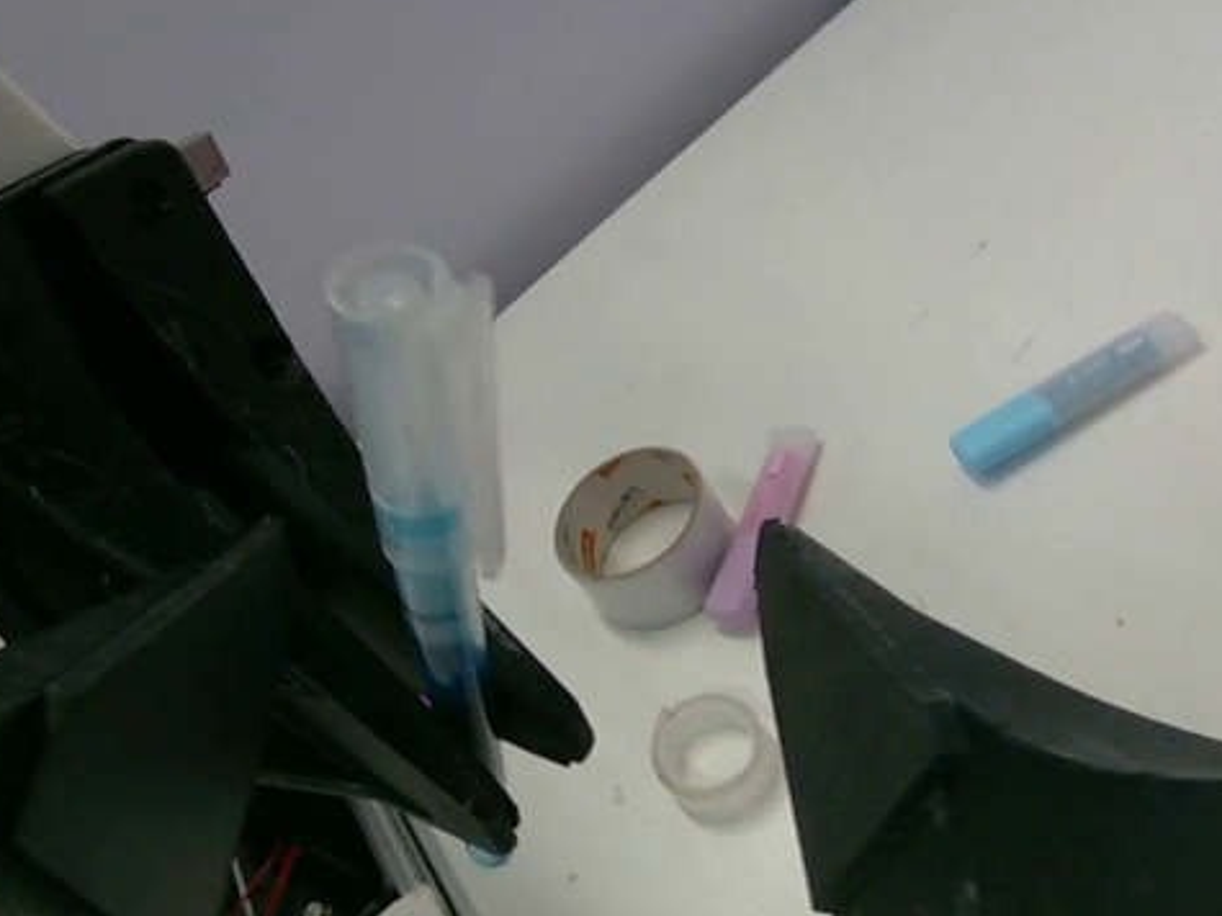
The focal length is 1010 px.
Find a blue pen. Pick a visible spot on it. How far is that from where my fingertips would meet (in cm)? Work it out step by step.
Where the fingertips would meet: at (520, 547), depth ~ 14.9 cm
Blue pen: at (1027, 423), depth ~ 45.8 cm
Ahead = object depth - fingertip depth = 45.8 - 14.9 = 30.9 cm
Right of the fingertips ~ 21.9 cm
Down from the fingertips ~ -1.6 cm
Distance = sqrt(ahead**2 + right**2 + down**2) = sqrt(30.9**2 + 21.9**2 + (-1.6)**2) = 37.9 cm
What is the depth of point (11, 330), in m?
0.15
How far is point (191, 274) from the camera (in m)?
0.17
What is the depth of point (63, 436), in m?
0.15
